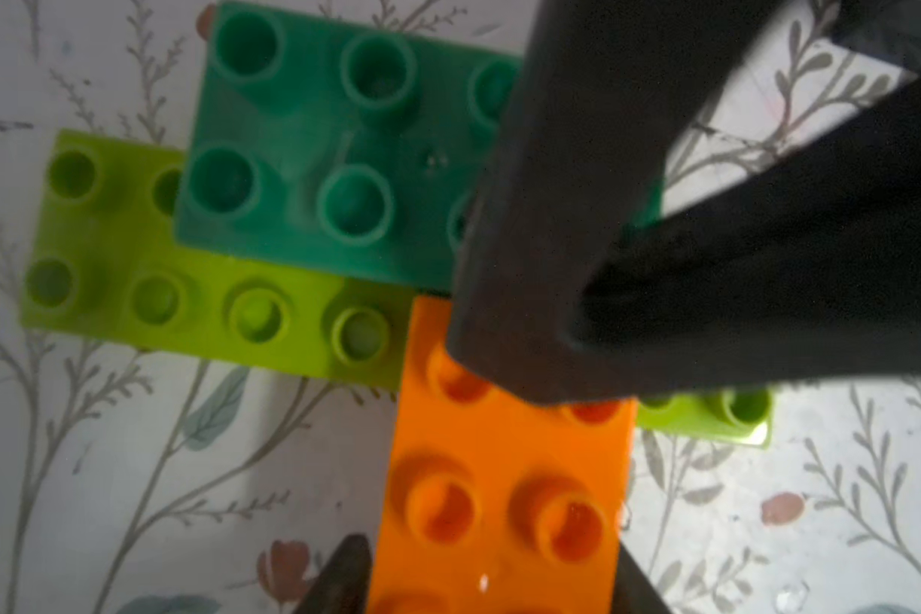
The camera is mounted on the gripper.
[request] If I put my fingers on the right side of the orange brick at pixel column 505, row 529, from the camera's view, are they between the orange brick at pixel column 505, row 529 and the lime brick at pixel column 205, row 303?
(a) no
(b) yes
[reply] a
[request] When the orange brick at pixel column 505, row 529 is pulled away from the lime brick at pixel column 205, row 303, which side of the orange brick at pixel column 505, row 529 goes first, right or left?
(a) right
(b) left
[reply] a
